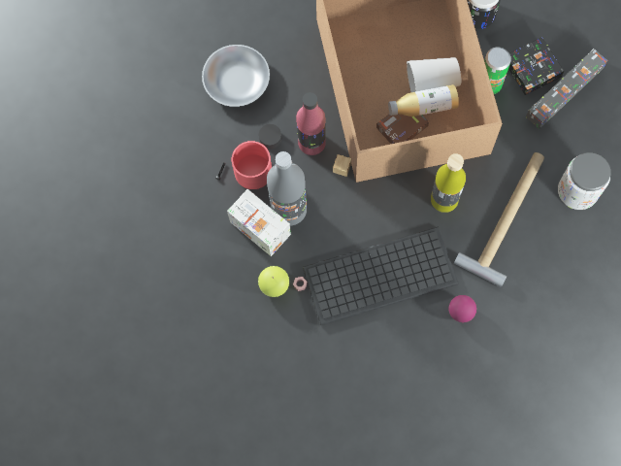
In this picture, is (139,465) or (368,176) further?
(368,176)

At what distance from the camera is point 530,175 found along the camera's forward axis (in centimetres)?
238.6

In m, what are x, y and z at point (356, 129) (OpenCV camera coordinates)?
(0.101, -0.226, 2.448)

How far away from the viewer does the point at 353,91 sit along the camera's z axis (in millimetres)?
2475

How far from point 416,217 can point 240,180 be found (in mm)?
385

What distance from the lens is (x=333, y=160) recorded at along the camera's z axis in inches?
95.72

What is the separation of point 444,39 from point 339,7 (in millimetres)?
248

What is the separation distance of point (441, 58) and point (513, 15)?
23.0 centimetres

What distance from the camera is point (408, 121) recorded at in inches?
95.42

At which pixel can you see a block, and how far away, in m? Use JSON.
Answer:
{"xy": [342, 165], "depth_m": 2.394}

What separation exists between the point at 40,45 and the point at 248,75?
0.480 metres

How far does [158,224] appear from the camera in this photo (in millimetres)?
2396

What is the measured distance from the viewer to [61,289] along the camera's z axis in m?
2.358

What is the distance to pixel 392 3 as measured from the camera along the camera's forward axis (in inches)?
99.34

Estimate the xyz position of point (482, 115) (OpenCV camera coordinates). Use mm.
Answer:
(369, -253, 2400)

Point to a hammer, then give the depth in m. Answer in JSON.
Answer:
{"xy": [501, 228], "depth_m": 2.352}

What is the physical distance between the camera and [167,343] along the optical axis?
232.0 centimetres

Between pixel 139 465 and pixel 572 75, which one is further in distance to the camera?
pixel 572 75
